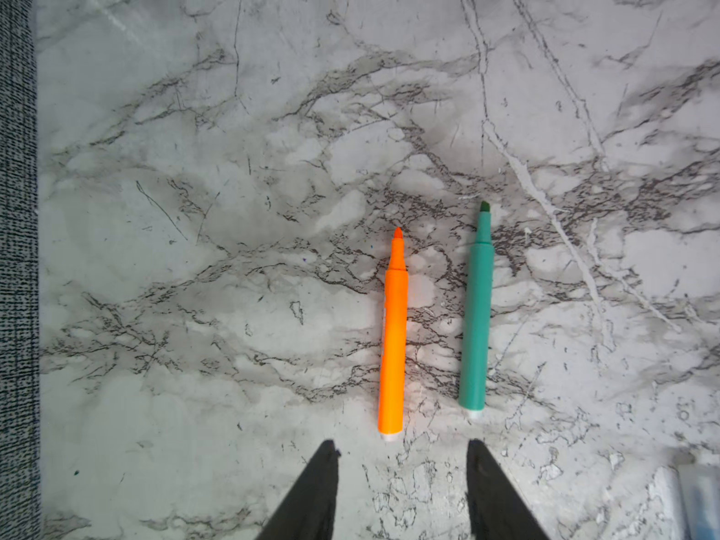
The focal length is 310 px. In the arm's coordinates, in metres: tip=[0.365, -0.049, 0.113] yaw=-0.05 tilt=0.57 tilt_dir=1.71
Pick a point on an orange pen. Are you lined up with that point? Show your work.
Orange pen: pixel (392, 371)
Going straight down, the gripper lands at: (418, 379)
Error right in the image ≈ -0.014 m
Error up in the image ≈ 0.006 m
Image right, in the arm's axes = (cos(yaw), sin(yaw)) = (cos(-0.05), sin(-0.05)) = (0.999, -0.050)
Image up, in the arm's axes = (-sin(yaw), cos(yaw)) = (0.050, 0.999)
Move = error right × image right + error up × image up = -0.014 × (0.999, -0.050) + 0.006 × (0.050, 0.999) = (-0.014, 0.007) m
New position = tip + move = (0.365, -0.049) + (-0.014, 0.007) = (0.351, -0.042) m
Distance to move = √((-0.014)² + 0.007²) = 0.016 m
Lined up (within 0.02 m)? 0.016 < 0.02, so yes
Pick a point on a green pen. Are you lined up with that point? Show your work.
Green pen: pixel (478, 304)
Going straight down, the gripper lands at: (418, 379)
Error right in the image ≈ 0.038 m
Error up in the image ≈ 0.044 m
Image right, in the arm's axes = (cos(yaw), sin(yaw)) = (cos(-0.05), sin(-0.05)) = (0.999, -0.050)
Image up, in the arm's axes = (-sin(yaw), cos(yaw)) = (0.050, 0.999)
Move = error right × image right + error up × image up = 0.038 × (0.999, -0.050) + 0.044 × (0.050, 0.999) = (0.040, 0.042) m
New position = tip + move = (0.365, -0.049) + (0.040, 0.042) = (0.405, -0.007) m
Distance to move = √(0.040² + 0.042²) = 0.058 m
Lined up (within 0.02 m)? 0.058 ≥ 0.02, so no
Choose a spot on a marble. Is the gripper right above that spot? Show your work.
Marble: pixel (252, 132)
Going straight down, the gripper lands at: (418, 379)
Error right in the image ≈ -0.117 m
Error up in the image ≈ 0.162 m
Image right, in the arm's axes = (cos(yaw), sin(yaw)) = (cos(-0.05), sin(-0.05)) = (0.999, -0.050)
Image up, in the arm's axes = (-sin(yaw), cos(yaw)) = (0.050, 0.999)
Move = error right × image right + error up × image up = -0.117 × (0.999, -0.050) + 0.162 × (0.050, 0.999) = (-0.109, 0.168) m
New position = tip + move = (0.365, -0.049) + (-0.109, 0.168) = (0.256, 0.119) m
Distance to move = √((-0.109)² + 0.168²) = 0.200 m
Lined up (within 0.02 m)? 0.200 ≥ 0.02, so no
